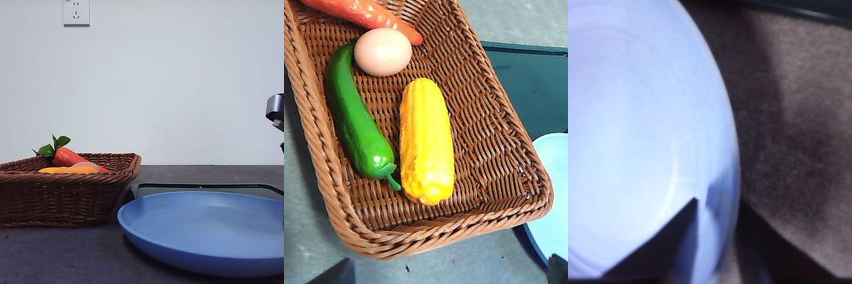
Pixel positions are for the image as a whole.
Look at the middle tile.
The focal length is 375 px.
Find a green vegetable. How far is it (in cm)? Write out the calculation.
Position in the image: (356, 122)
Opposite edges: (337, 129), (372, 117)
Size in the image = √((372 − 337)² + (129 − 117)²) = 37 px
Real size ≈ 3.1 cm
Distance from the camera = focal length × real size ÷ size in the image = 375 × 3.1 ÷ 37 = 31.4 cm
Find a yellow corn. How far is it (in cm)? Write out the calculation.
Position in the image: (427, 142)
Opposite edges: (399, 142), (452, 141)
Size in the image = √((452 − 399)² + (142 − 141)²) = 53 px
Real size ≈ 4.5 cm
Distance from the camera = focal length × real size ÷ size in the image = 375 × 4.5 ÷ 53 = 31.8 cm
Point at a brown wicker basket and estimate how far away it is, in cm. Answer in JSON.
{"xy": [298, 101], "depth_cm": 26.6}
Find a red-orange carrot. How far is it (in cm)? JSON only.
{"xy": [351, 2], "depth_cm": 34.5}
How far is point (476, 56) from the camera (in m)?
0.389
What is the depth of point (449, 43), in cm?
41.1
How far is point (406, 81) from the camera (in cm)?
39.8
